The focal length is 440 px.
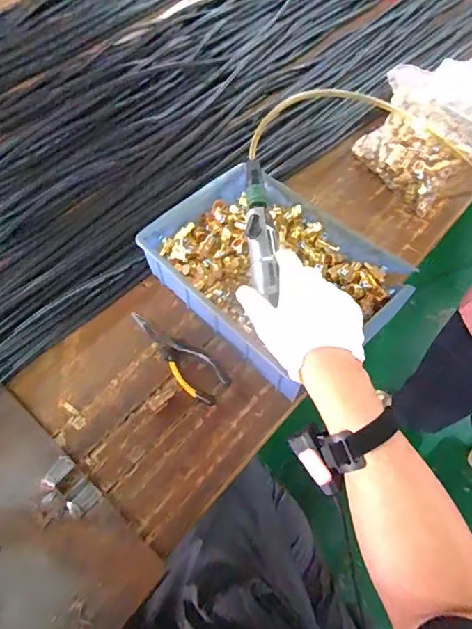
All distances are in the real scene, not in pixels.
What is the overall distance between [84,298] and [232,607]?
1.477ft

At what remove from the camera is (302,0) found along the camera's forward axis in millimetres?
965

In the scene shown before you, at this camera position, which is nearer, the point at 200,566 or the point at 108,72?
the point at 200,566

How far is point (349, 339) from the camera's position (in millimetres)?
457

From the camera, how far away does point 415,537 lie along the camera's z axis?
1.274ft

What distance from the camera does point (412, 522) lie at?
0.395 metres

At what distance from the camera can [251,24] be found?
0.928 metres

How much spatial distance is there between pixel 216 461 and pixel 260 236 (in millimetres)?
272

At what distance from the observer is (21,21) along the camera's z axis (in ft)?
3.064

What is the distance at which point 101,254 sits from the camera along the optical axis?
24.97 inches

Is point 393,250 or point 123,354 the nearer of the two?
point 123,354

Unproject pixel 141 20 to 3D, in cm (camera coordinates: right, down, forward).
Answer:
(-20.5, -63.8, 95.6)

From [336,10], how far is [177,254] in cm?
76.7

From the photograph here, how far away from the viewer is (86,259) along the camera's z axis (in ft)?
2.067

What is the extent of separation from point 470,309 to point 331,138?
1.397 ft

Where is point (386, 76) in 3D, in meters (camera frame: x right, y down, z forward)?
(0.283, -0.447, 0.829)

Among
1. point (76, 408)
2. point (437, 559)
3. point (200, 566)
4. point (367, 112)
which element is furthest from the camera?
point (367, 112)

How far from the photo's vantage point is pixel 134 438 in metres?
0.522

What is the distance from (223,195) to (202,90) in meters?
0.324

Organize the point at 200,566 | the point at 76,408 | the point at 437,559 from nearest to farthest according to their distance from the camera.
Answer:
the point at 437,559 < the point at 76,408 < the point at 200,566

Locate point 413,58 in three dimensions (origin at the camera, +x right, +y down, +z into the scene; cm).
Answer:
(35.6, -51.5, 88.7)

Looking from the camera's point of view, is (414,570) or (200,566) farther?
(200,566)

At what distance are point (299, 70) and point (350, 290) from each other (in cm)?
55.1
